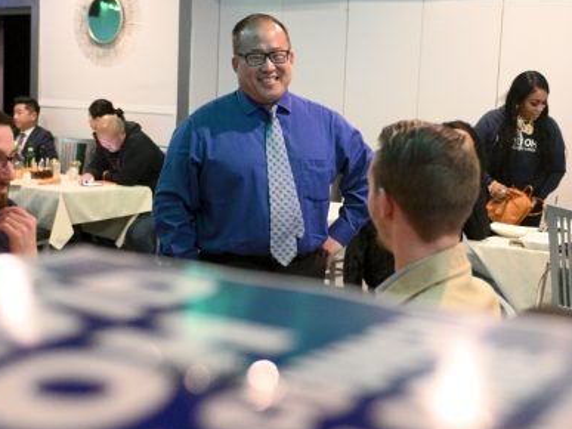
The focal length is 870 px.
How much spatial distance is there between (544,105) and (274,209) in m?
2.83

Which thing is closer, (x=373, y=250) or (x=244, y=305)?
(x=244, y=305)

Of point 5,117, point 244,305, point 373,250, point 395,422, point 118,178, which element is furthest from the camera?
point 118,178

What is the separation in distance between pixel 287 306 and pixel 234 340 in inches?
2.8

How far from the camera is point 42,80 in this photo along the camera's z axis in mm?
8298

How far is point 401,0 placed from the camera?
6.51 m

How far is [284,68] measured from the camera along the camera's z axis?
263 cm

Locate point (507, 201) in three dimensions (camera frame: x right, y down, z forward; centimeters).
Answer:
(107, -6, 414)

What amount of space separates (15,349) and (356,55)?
6458 mm

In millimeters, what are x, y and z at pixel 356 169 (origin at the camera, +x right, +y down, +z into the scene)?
(239, -151, 2904)

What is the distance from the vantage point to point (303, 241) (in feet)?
8.75

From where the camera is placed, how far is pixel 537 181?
16.7 feet

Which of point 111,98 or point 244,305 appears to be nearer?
point 244,305

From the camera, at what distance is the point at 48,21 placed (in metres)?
8.26

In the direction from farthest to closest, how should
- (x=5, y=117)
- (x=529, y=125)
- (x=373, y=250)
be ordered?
(x=529, y=125), (x=373, y=250), (x=5, y=117)

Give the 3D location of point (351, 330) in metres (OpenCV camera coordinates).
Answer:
(0.04, 0.07, 0.51)

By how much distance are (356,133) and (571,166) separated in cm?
351

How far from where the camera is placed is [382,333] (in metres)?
0.51

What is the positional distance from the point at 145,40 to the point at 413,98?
2498mm

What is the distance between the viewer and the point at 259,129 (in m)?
2.67

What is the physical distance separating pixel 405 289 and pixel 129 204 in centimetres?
398

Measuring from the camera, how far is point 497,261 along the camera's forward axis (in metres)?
3.63
